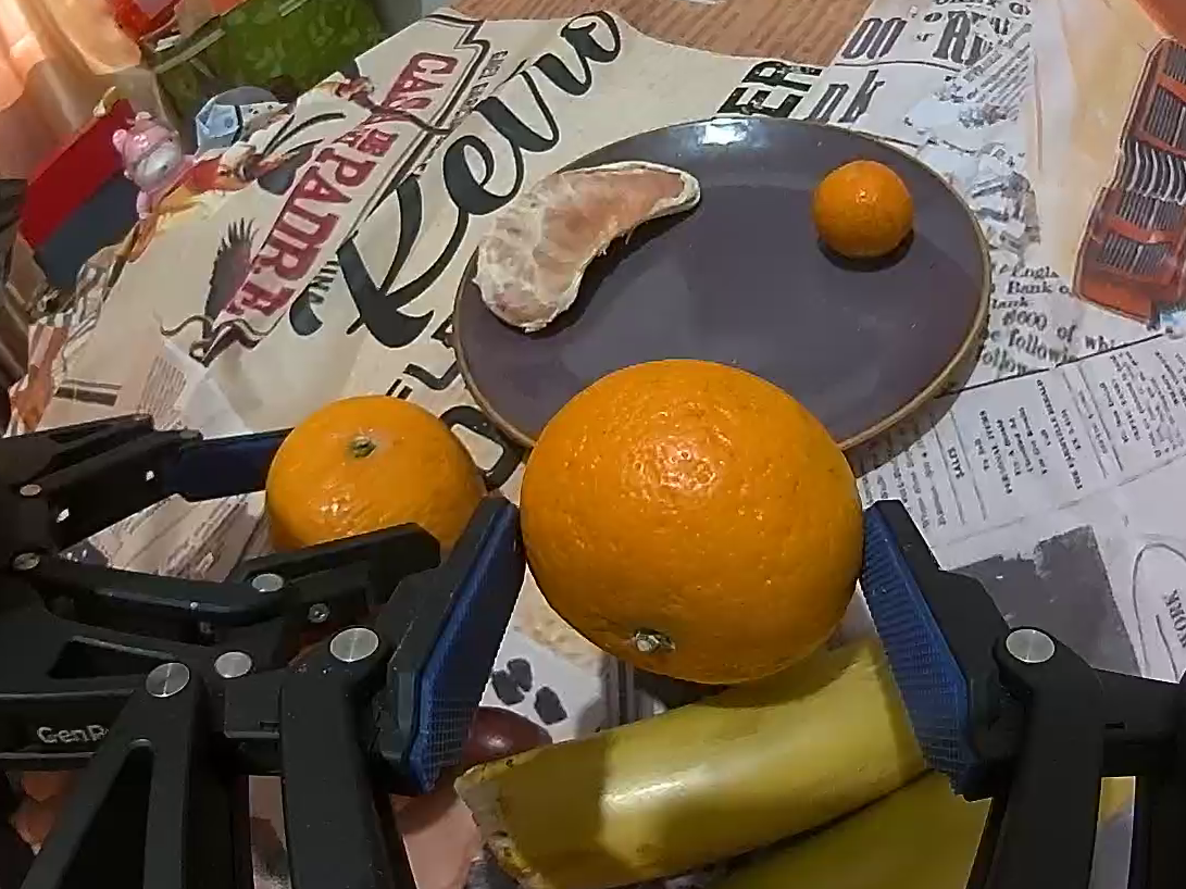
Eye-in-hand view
How wide is the stickered orange located at (690,514) where the fingers would close on it (inches)? Answer in JSON. Answer: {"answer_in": 2.3}
From the camera's point of view, which is nearer: the stickered orange located at (690,514) or the green box? Answer in JSON. Answer: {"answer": "stickered orange"}
In terms of distance to the camera, which is greater: the dark purple plate or the pink toy located at (152,161)? Answer in JSON. Answer: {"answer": "pink toy"}
